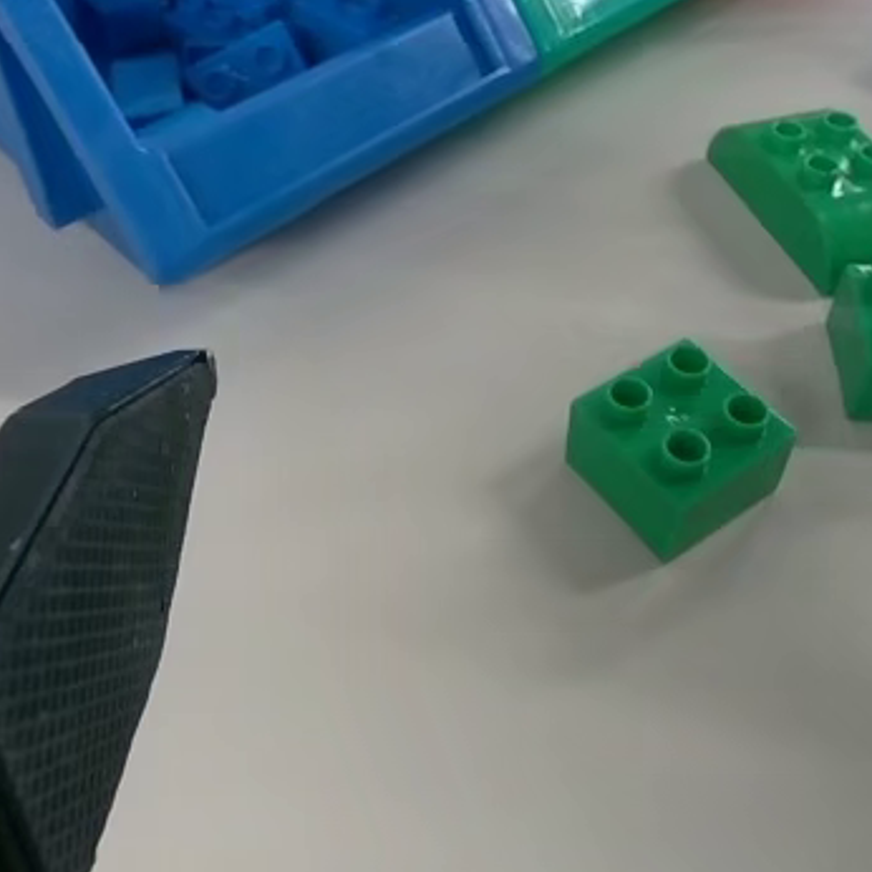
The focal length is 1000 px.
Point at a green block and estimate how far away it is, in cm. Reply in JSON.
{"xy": [669, 439], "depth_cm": 18.8}
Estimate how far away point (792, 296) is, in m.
0.25
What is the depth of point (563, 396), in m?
0.23
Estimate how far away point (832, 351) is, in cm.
23.4
